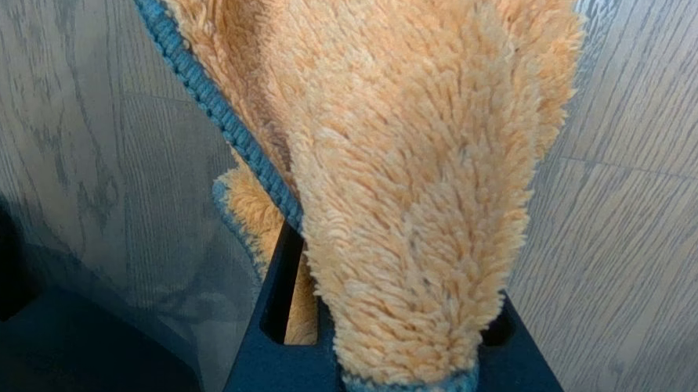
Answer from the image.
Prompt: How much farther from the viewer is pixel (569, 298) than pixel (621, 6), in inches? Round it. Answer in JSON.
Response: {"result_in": 4}

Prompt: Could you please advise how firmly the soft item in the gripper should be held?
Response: Gently but securely

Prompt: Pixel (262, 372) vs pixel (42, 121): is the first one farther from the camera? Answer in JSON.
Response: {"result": false}

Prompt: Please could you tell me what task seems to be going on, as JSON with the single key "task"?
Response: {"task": "holding or moving a fluffy cloth with a gripper"}

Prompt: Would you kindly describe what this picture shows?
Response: A fluffy orange cloth with blue stitched edging is held in a dark gripper above a grey wood-grain surface.

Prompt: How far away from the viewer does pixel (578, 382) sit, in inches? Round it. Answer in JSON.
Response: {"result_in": 20}

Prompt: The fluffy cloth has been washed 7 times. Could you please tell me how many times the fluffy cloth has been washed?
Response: 7 times

